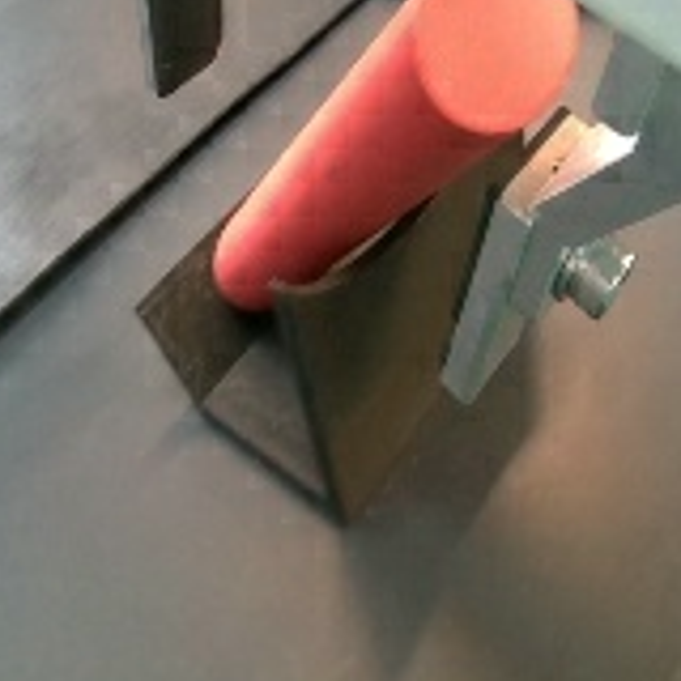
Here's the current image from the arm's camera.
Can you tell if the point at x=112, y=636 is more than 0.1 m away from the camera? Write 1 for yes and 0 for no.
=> 1
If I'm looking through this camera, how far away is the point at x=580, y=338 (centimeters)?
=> 24.9 cm
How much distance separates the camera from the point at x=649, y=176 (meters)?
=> 0.096 m
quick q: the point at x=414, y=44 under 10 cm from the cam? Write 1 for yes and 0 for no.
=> 0
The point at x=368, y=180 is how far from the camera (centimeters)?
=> 17.8 cm
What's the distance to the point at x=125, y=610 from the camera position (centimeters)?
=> 22.3 cm
